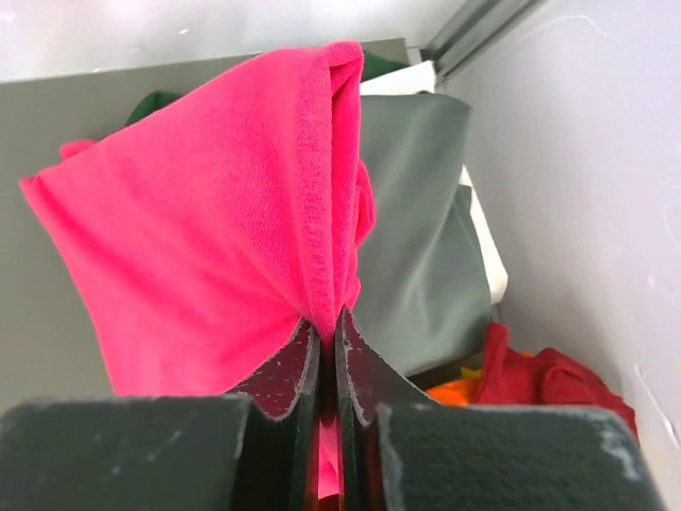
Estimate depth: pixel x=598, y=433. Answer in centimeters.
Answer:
Roughly 3.2 centimeters.
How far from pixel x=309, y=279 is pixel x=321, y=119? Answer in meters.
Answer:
Around 0.050 meters.
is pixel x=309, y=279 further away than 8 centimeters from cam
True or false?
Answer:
True.
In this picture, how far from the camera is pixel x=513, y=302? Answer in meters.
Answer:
It's 0.389 meters away.
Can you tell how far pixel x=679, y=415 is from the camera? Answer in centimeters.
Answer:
26.5 centimeters.
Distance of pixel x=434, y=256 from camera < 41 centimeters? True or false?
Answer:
True.
